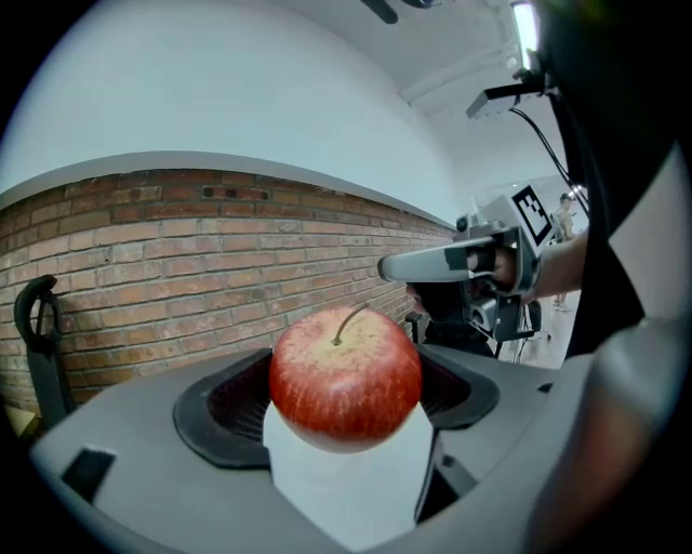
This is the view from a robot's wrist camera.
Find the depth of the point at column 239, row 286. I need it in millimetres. Approximately 466 millimetres.
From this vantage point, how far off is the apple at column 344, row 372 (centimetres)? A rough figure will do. Approximately 5 centimetres.
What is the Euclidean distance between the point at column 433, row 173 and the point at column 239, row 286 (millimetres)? Approximately 1898 millimetres.
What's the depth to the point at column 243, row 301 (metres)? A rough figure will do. Approximately 0.47 metres.
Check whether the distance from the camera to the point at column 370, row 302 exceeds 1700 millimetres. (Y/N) N.
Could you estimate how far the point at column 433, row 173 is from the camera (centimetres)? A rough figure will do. Approximately 141 centimetres.
